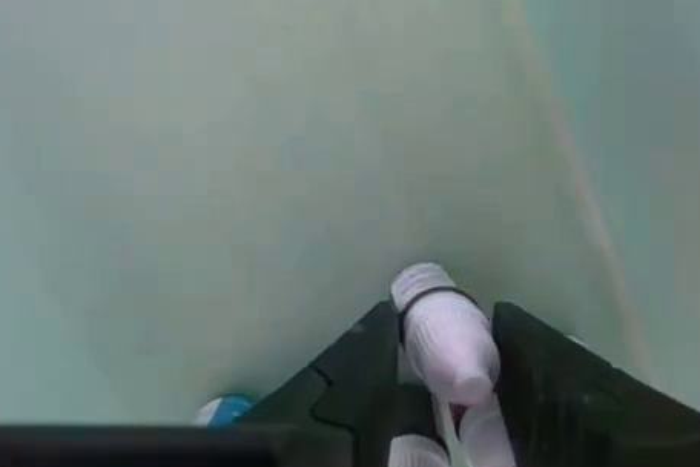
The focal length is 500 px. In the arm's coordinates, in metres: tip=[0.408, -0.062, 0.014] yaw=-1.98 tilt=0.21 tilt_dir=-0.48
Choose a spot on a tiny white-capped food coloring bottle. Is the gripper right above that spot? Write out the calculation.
Tiny white-capped food coloring bottle: pixel (441, 335)
Where the gripper would land: (452, 336)
Error right in the picture: about -0.004 m
Error up in the picture: about 0.006 m
Picture right, in the arm's axes = (cos(yaw), sin(yaw)) = (cos(-1.98), sin(-1.98)) = (-0.398, -0.917)
Picture up, in the arm's axes = (-sin(yaw), cos(yaw)) = (0.917, -0.398)
Move = error right * picture right + error up * picture up = -0.004 * (-0.398, -0.917) + 0.006 * (0.917, -0.398) = (0.007, 0.001) m
Goal = tip + move = (0.408, -0.062) + (0.007, 0.001) = (0.415, -0.061) m
Distance to move = sqrt(0.007^2 + 0.001^2) = 0.007 m
Lined up (within 0.02 m)? 0.007 < 0.02, so yes
